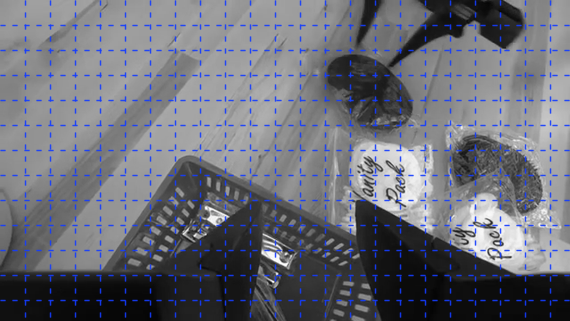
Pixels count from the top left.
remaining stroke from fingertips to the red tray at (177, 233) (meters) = 0.082
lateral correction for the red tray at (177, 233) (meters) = left 0.090
